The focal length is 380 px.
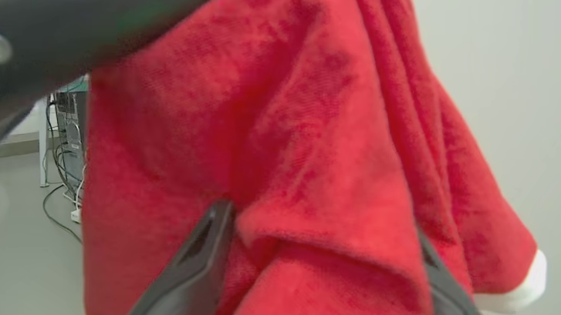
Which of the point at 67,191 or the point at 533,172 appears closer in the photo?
the point at 533,172

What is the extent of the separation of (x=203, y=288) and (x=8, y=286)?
1301mm

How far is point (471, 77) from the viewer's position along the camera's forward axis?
553 mm

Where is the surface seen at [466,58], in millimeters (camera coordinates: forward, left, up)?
(555, -275, 148)

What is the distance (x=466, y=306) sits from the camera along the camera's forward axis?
67 mm

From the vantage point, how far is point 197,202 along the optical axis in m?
0.103

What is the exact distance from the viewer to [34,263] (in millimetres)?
1199

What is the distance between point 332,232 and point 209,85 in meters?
0.043

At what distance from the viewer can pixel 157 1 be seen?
0.082 metres

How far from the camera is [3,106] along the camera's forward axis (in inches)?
3.18

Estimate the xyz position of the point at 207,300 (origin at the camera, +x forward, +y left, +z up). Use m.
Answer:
(0.083, 0.016, -0.032)

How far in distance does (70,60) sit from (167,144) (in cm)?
2.6

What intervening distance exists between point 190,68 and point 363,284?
59 mm

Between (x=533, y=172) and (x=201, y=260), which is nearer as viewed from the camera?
(x=201, y=260)

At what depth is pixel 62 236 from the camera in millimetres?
1382

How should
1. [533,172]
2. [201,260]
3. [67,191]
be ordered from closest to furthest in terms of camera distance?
1. [201,260]
2. [533,172]
3. [67,191]

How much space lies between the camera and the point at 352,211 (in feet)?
0.241

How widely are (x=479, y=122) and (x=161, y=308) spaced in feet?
1.922

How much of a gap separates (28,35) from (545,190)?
618 millimetres

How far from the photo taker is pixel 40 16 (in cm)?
7.6

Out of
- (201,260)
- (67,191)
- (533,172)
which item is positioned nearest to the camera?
(201,260)

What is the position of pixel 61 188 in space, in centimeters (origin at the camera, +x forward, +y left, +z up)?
(184.4, 103.4, -14.9)
